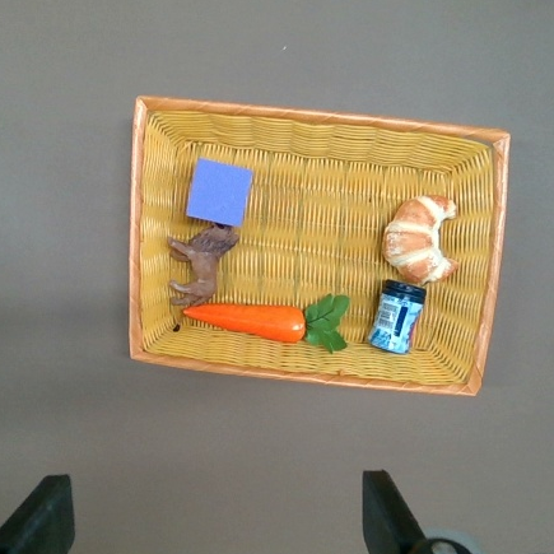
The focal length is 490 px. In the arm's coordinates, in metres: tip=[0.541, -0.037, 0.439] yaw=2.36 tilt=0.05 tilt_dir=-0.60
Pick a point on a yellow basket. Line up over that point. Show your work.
Yellow basket: pixel (306, 115)
Spot straight below the gripper: (258, 305)
Offset right in the picture ≈ 0.053 m
Offset up in the picture ≈ 0.203 m
Picture right, in the arm's axes = (cos(yaw), sin(yaw)) = (cos(2.36), sin(2.36)) = (-0.710, 0.704)
Picture up, in the arm's axes = (-sin(yaw), cos(yaw)) = (-0.704, -0.710)
Move = offset right × picture right + offset up × picture up = 0.053 × (-0.710, 0.704) + 0.203 × (-0.704, -0.710) = (-0.181, -0.107) m
New position = tip + move = (0.541, -0.037) + (-0.181, -0.107) = (0.360, -0.144) m
Length of the move = √((-0.181)² + (-0.107)²) = 0.210 m
Lined up before the move (within 0.02 m)? 0.210 ≥ 0.02, so no
